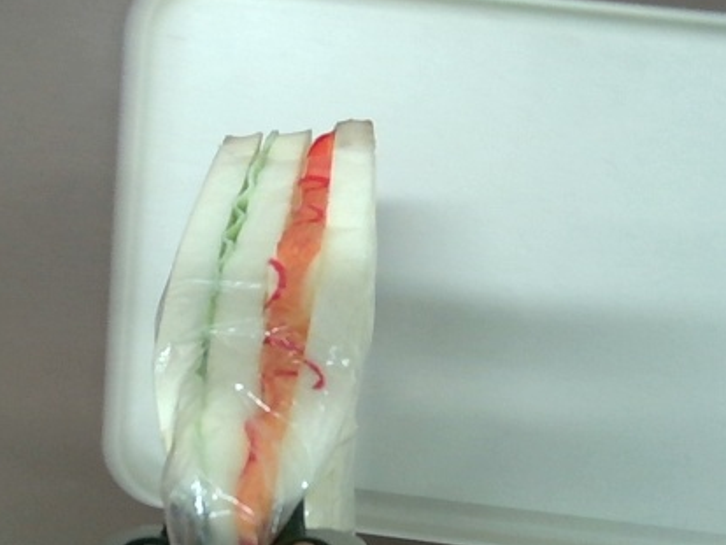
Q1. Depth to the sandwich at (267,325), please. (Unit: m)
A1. 0.140

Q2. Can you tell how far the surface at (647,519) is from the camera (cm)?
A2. 36.2

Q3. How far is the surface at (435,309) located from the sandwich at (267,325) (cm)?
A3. 20.7

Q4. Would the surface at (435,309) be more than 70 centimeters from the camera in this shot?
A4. Nope

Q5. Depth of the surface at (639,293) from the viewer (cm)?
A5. 34.2

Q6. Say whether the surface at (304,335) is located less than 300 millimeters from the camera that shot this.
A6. Yep

